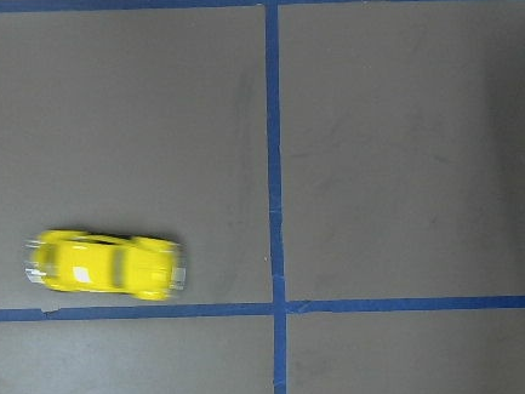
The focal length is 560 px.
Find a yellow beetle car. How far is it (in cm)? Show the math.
Location: (143, 268)
Endpoints: (30, 256), (185, 272)
Apparent size = sqrt((185 - 30)^2 + (272 - 256)^2) = 156 px
Real size ≈ 11.9 cm
Depth = focal length * real size / apparent size = 560 * 11.9 / 156 = 42.7 cm
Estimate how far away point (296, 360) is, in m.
0.463
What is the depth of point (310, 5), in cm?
43.2
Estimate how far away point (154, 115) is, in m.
0.440
